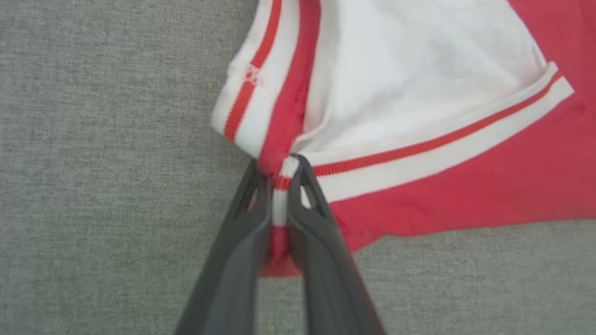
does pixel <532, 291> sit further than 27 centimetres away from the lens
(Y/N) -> N
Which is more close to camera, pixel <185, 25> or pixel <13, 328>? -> pixel <13, 328>
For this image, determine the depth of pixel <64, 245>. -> 11.1 centimetres
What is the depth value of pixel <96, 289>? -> 11.2 centimetres
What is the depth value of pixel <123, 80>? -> 12.2 centimetres
